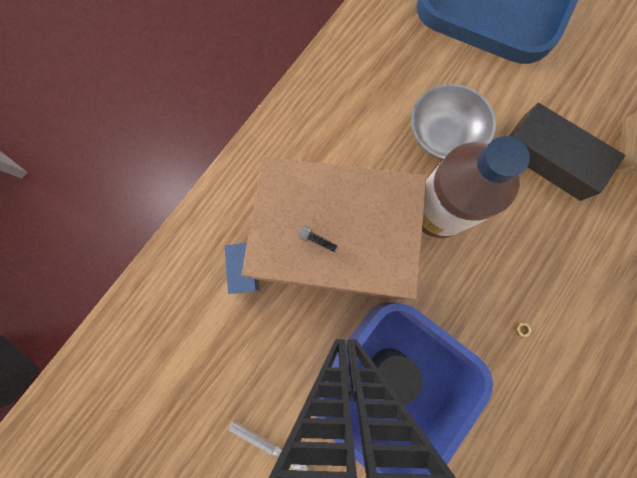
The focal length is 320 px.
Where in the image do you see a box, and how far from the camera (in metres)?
[342,217], 0.280 metres

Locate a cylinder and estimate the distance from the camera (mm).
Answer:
(399, 373), 284 mm

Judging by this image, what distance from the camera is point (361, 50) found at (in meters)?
0.397

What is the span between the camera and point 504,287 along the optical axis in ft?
1.113

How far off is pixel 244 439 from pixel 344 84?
41.0 cm

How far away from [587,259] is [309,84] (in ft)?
1.223

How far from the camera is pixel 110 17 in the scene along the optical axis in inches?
60.20

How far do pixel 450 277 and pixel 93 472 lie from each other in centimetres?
42.0

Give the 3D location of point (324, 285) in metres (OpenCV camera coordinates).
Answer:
(0.005, 0.039, 0.270)

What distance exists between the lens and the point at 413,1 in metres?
0.407

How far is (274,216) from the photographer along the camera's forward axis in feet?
0.926

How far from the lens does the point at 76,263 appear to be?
4.315ft

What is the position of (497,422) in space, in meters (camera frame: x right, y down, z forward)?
(0.178, 0.183, 0.316)

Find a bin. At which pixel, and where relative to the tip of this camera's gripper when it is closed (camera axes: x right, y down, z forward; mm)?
(442, 372), offset (111, 78, 145)

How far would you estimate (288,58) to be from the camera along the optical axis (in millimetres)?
1453

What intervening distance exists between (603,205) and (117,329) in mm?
552

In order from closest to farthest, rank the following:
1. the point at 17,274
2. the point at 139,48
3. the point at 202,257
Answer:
the point at 202,257
the point at 17,274
the point at 139,48

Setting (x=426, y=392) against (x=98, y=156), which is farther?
(x=98, y=156)

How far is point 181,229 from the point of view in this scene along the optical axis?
364mm

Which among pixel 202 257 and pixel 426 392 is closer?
pixel 426 392

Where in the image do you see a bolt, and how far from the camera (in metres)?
(317,239), 0.268 metres

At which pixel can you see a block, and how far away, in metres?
[235, 270], 0.331 metres

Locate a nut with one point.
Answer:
(527, 330)
